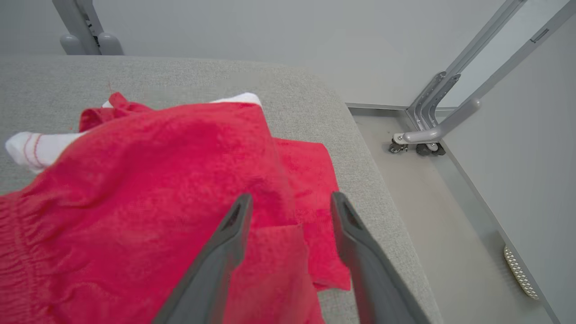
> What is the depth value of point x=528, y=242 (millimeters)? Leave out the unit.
569
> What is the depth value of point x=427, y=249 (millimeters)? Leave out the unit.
629
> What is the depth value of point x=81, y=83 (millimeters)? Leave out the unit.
238
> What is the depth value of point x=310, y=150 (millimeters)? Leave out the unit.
240
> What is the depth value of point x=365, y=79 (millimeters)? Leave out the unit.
720
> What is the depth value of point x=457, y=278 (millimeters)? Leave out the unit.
605
